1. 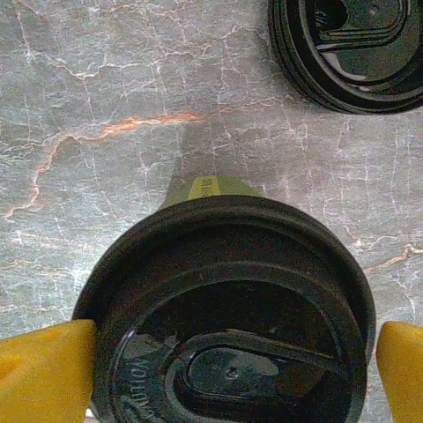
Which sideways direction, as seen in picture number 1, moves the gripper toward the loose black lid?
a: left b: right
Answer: b
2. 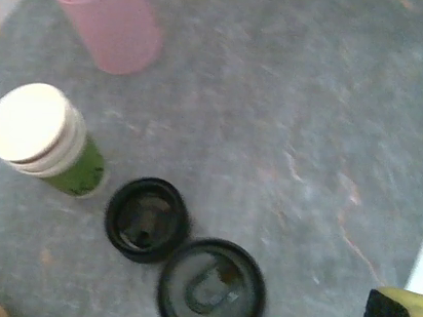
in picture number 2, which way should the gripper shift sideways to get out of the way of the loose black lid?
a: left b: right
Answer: b
